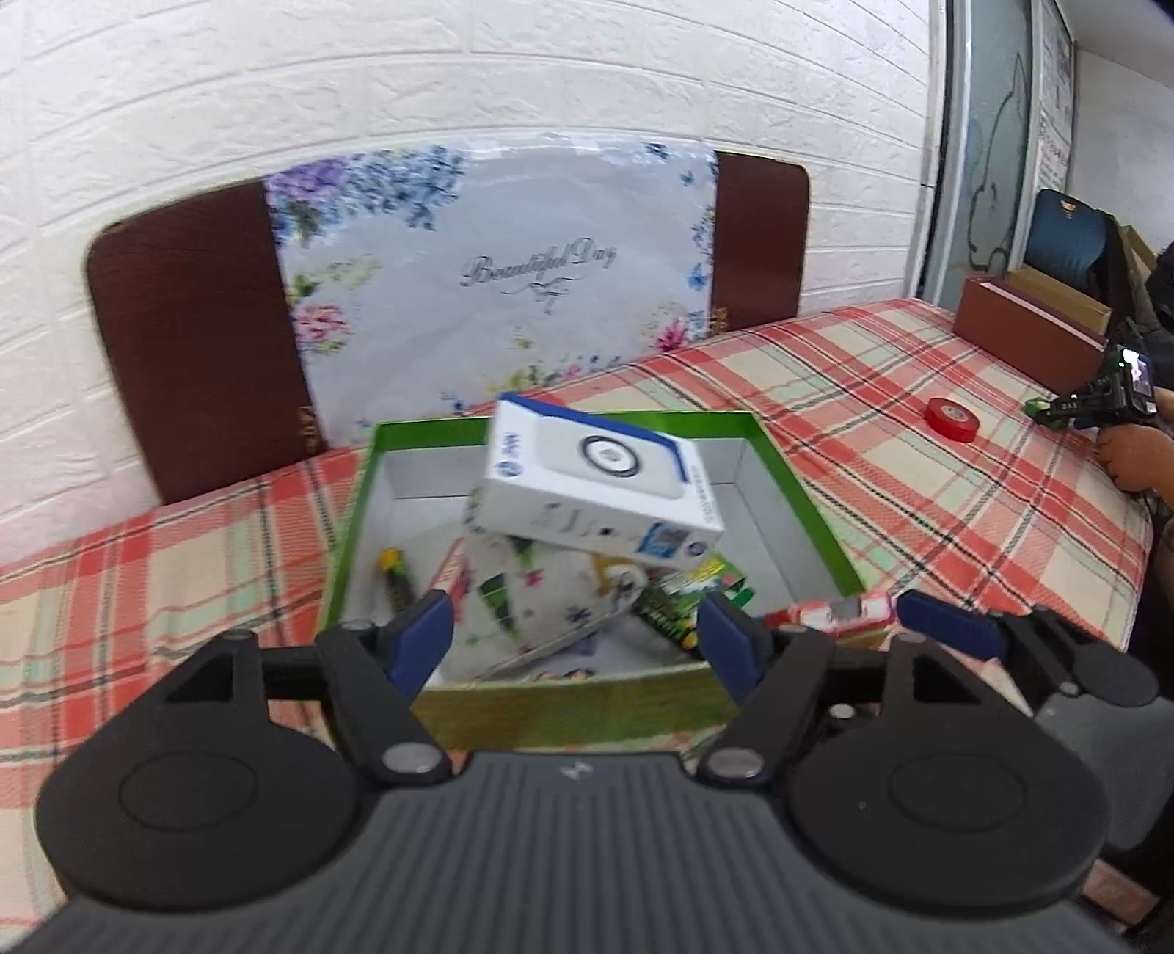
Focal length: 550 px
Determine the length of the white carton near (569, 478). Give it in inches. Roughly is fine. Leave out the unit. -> 5
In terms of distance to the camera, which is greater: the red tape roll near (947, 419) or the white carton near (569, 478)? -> red tape roll
